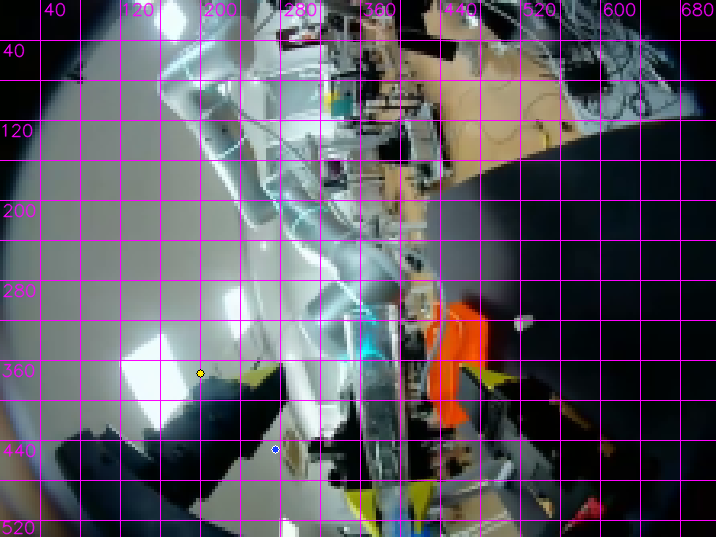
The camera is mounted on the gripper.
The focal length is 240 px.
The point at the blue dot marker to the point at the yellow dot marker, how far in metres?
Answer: 1.96 meters
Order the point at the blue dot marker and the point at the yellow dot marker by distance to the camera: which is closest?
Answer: the point at the yellow dot marker
